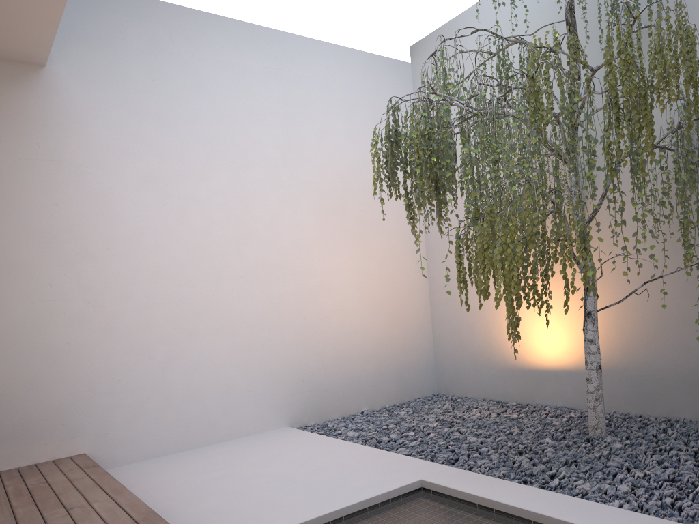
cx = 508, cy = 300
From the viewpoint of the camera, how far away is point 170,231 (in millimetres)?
4052

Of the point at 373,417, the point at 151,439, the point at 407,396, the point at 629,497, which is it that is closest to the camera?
the point at 629,497

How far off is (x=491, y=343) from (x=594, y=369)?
1653mm

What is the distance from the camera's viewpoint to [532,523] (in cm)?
235

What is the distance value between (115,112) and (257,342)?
1.84 m

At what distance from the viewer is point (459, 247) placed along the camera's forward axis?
298cm

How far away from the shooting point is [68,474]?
3149 millimetres

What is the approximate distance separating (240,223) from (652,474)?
3526 mm

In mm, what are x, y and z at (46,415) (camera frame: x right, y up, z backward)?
(-2849, -710, -3538)

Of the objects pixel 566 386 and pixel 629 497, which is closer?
pixel 629 497

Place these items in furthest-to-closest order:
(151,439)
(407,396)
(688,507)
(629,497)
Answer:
(407,396) > (151,439) > (629,497) > (688,507)

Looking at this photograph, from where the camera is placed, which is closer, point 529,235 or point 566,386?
point 529,235

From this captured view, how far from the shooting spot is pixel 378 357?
17.0ft

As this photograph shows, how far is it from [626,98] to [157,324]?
345 cm

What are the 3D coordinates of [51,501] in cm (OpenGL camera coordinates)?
(-212, -93, -266)

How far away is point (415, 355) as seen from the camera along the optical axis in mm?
5445

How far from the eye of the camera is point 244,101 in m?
4.44

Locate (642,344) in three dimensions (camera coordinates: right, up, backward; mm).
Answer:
(895, -300, -3899)

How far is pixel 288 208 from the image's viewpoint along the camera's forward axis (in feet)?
15.3

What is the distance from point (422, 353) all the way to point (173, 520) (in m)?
2.99

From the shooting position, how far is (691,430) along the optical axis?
342 centimetres

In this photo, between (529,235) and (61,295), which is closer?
(529,235)

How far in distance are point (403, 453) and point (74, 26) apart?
3509mm
